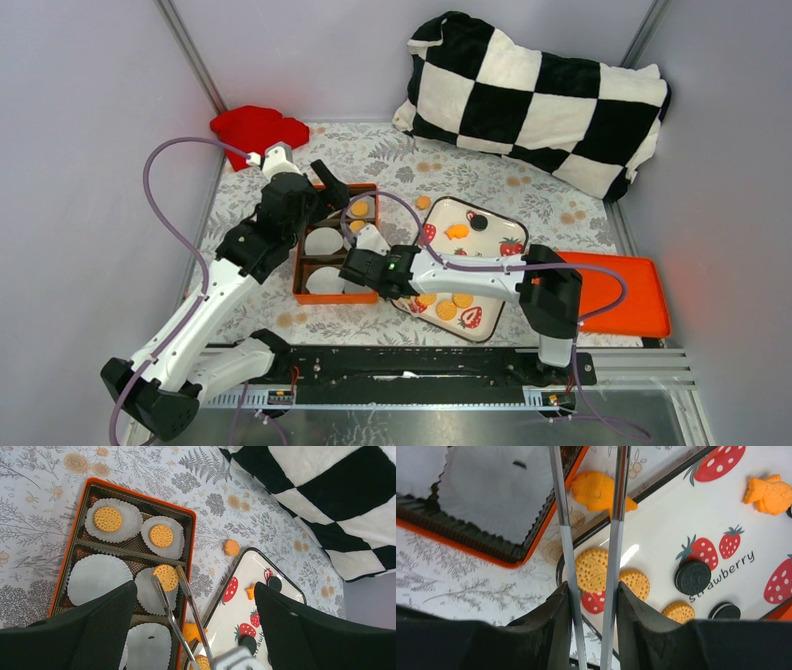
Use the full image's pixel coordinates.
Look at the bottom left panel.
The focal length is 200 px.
The side offset from the fingertips to the golden cookie near (165, 577) works out to 5 cm left.
The gripper's remaining advance to be level with the orange box near (189, 539) is 21 cm.
With the gripper as reference, the orange box near (189, 539) sits to the left.
